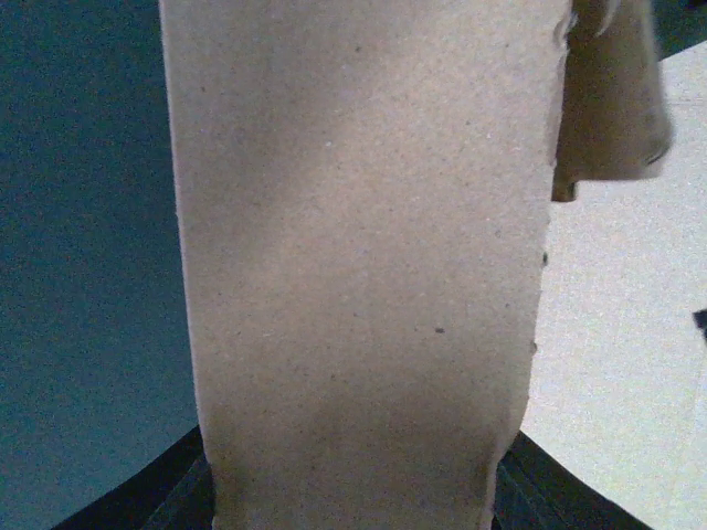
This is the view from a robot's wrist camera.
**Question:** At what distance from the camera does the spot at pixel (85, 139) appear?
**Answer:** Looks like 5.7 inches.

**Question:** At what distance from the camera does the spot at pixel (583, 263) appear?
**Answer:** Looks like 6.0 inches.

**Question:** At what distance from the camera does the spot at pixel (345, 294) appear?
**Answer:** Looks like 2.4 inches.

**Question:** At what distance from the camera does the spot at pixel (412, 247) appear?
**Answer:** Looks like 2.4 inches.

**Question:** At what distance from the camera does the spot at pixel (239, 431) appear?
**Answer:** Looks like 2.6 inches.

**Question:** At what distance from the camera does the spot at pixel (375, 442) appear?
**Answer:** Looks like 2.7 inches.

**Question:** What's the depth to the spot at pixel (13, 180)?
**Answer:** Around 6.0 inches.

**Question:** Can you estimate how far the spot at pixel (239, 431) is from the spot at pixel (375, 442)?
**Answer:** That's roughly 0.8 inches.

